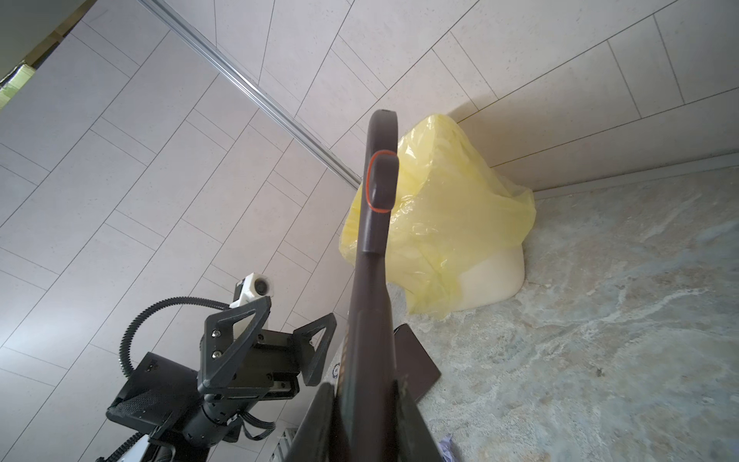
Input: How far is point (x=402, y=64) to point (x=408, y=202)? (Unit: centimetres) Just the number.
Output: 28.8
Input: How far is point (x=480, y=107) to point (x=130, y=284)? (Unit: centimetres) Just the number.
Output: 87.0
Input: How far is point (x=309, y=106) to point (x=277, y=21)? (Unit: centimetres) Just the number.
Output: 18.9
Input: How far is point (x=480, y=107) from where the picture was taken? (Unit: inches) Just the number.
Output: 17.9
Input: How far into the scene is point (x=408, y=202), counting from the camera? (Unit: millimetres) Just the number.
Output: 324
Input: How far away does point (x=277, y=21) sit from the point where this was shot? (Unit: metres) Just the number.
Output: 0.521
